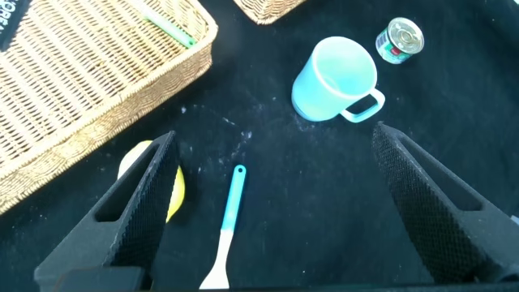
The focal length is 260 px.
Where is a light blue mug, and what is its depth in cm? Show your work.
Pixel: (318, 100)
Edge pixels: (338, 113), (339, 36)
Size in the image = √((339 - 338)² + (113 - 36)²) = 77 px
Real size ≈ 9.0 cm
Depth = focal length × real size / size in the image = 260 × 9.0 / 77 = 30.4 cm
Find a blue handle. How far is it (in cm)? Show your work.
Pixel: (238, 175)
Edge pixels: (227, 230), (241, 166)
Size in the image = √((241 - 227)² + (230 - 166)²) = 66 px
Real size ≈ 7.6 cm
Depth = focal length × real size / size in the image = 260 × 7.6 / 66 = 29.9 cm
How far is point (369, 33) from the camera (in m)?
0.45
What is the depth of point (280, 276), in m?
0.31
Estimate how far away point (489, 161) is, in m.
0.43
